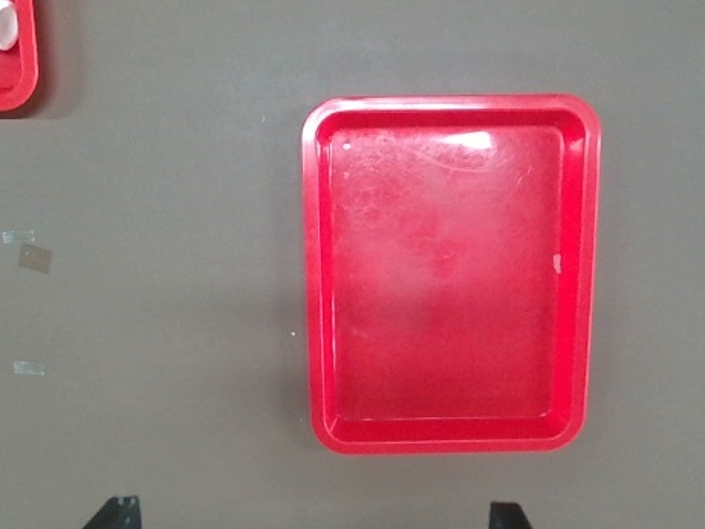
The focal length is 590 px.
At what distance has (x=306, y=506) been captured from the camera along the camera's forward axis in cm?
60.1

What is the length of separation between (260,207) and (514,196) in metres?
0.238

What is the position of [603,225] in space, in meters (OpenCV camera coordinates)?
(0.238, -0.037, 0.560)

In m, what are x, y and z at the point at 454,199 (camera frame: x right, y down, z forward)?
(0.096, -0.060, 0.558)

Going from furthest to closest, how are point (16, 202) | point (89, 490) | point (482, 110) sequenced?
point (89, 490)
point (16, 202)
point (482, 110)

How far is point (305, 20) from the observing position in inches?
21.29

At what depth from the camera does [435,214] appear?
0.560m

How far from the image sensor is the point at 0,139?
0.558m

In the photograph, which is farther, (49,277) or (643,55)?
(49,277)

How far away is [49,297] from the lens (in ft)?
1.894

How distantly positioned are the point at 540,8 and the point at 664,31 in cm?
11.4

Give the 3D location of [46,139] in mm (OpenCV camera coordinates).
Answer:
(-284, -115, 558)

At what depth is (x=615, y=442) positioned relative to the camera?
587mm

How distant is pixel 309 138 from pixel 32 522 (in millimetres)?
491

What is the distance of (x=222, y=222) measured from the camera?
1.855ft

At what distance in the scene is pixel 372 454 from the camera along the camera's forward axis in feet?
1.849

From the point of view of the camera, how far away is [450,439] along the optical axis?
1.844ft

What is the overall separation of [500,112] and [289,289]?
25.3 cm

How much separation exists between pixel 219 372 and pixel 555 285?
0.339 m

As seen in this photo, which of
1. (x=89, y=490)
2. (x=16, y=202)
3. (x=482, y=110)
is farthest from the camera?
(x=89, y=490)

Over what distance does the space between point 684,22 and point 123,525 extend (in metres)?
0.601

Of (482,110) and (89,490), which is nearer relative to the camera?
(482,110)

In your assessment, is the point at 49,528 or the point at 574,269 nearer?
the point at 574,269
